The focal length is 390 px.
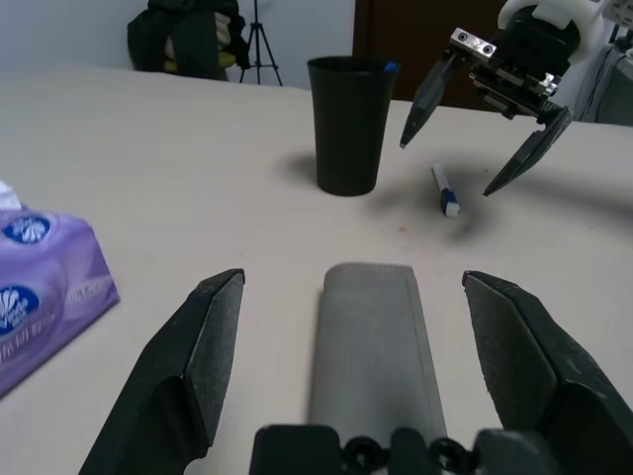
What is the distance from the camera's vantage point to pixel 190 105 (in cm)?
64.8

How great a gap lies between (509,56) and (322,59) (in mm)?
165

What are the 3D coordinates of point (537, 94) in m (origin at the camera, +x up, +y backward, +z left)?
(0.104, -0.272, -0.157)

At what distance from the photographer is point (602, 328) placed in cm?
23.5

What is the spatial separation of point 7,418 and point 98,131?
1.486 feet

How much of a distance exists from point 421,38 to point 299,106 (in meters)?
1.45

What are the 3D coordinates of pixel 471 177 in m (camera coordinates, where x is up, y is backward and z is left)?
(0.068, -0.417, -0.167)

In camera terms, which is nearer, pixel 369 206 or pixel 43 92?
pixel 369 206

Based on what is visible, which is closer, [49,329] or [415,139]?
[49,329]

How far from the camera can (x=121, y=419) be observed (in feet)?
0.22

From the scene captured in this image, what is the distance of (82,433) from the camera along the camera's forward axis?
0.590 ft

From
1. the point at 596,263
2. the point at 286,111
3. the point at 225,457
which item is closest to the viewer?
the point at 225,457

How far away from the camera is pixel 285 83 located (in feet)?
7.71

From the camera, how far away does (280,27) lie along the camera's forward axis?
85.55 inches

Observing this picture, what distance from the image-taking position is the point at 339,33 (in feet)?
6.85

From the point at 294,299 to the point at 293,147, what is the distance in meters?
0.28

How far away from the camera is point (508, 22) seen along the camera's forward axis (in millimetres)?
280
